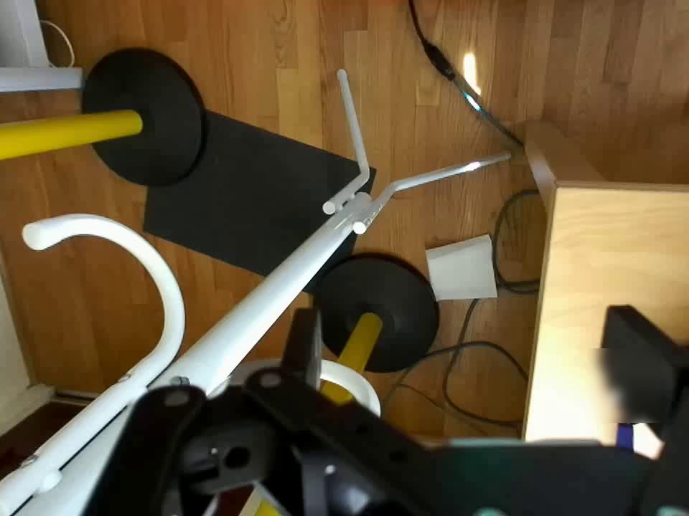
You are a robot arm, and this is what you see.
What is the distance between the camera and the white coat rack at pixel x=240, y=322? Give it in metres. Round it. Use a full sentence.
Seen from the camera, the white coat rack at pixel x=240, y=322 lies at a depth of 0.47 m.
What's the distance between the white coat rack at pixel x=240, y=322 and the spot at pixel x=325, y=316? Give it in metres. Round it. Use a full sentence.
The distance of the white coat rack at pixel x=240, y=322 from the spot at pixel x=325, y=316 is about 0.99 m.
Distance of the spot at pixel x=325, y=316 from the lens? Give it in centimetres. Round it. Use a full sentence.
The spot at pixel x=325, y=316 sits 145 cm from the camera.
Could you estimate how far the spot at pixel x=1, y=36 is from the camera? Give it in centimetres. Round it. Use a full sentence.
The z-distance from the camera to the spot at pixel x=1, y=36 is 121 cm.
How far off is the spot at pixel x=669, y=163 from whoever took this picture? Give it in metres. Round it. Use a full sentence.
From the lens, the spot at pixel x=669, y=163 is about 1.10 m away.
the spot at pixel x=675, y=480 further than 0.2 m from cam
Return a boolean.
false
